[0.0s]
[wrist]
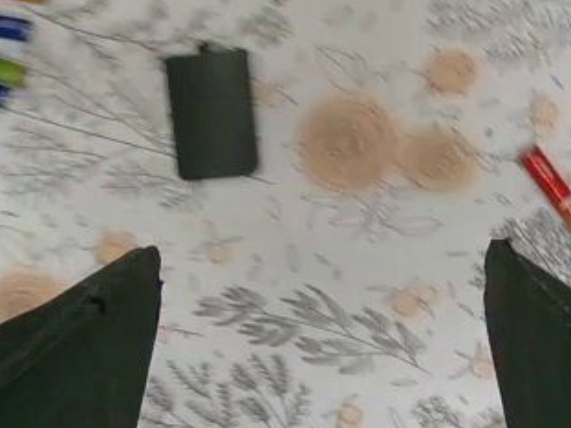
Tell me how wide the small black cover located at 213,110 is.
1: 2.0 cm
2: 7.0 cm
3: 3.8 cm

3

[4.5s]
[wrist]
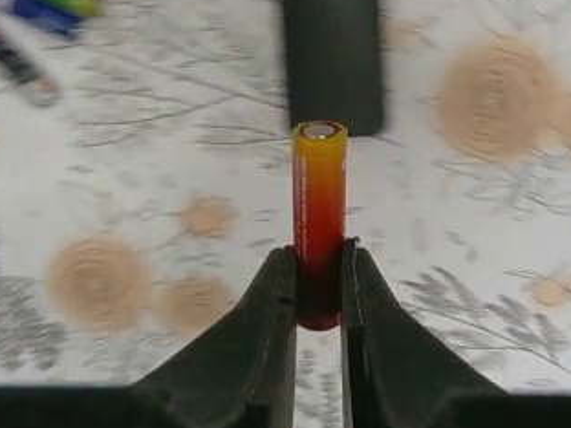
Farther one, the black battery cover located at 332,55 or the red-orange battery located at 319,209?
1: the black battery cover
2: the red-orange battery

1

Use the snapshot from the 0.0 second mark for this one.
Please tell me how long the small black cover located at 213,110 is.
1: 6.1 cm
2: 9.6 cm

1

